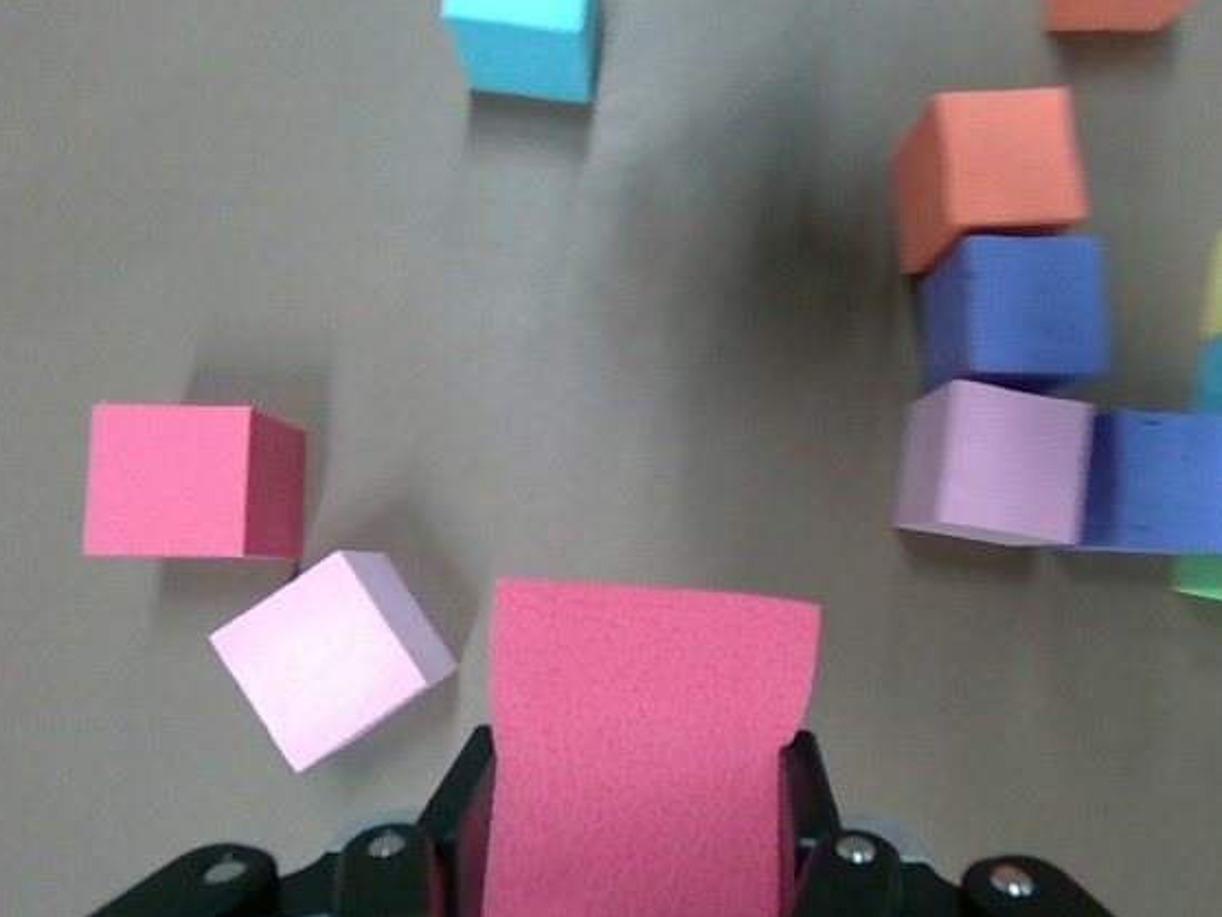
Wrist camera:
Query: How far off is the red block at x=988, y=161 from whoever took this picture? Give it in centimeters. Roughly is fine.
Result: That's 36 cm.
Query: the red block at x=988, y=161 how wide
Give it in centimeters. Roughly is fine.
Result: I'd put it at 8 cm.
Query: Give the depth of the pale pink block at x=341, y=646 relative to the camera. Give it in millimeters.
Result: 329 mm.
